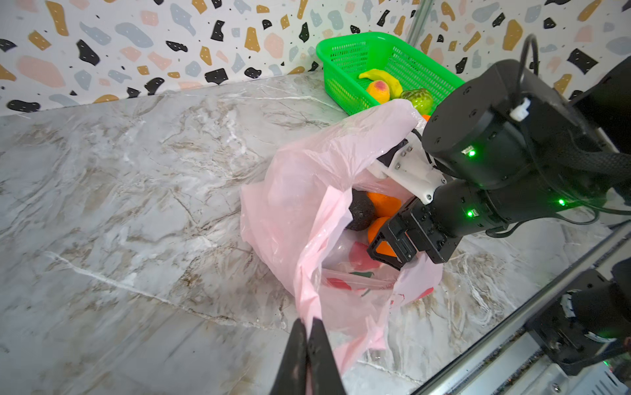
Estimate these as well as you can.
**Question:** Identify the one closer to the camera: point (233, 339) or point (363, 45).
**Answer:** point (233, 339)

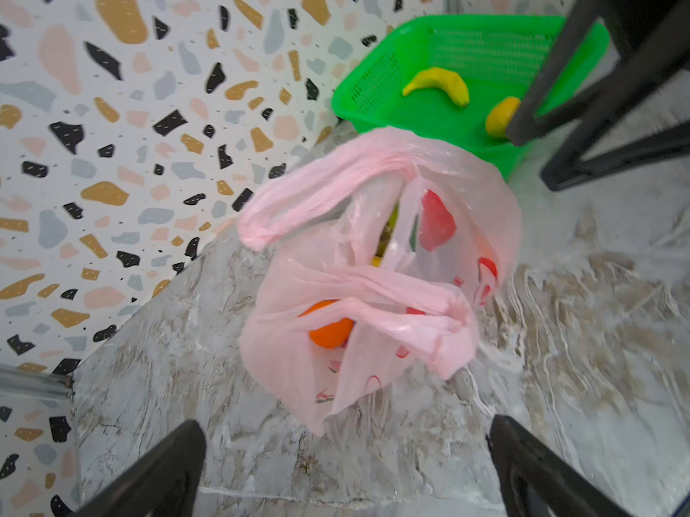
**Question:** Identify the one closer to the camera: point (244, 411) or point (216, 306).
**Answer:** point (244, 411)

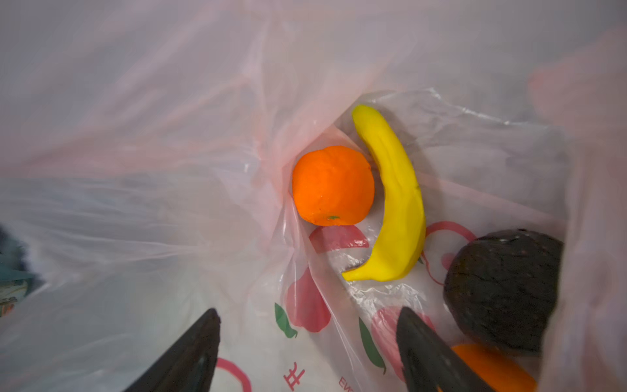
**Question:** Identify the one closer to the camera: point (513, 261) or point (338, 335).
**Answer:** point (513, 261)

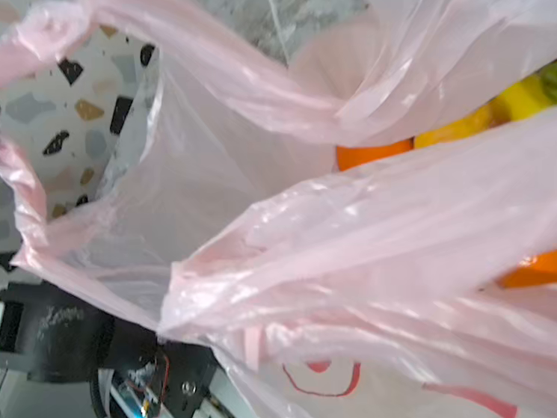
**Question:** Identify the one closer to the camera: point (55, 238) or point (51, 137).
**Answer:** point (55, 238)

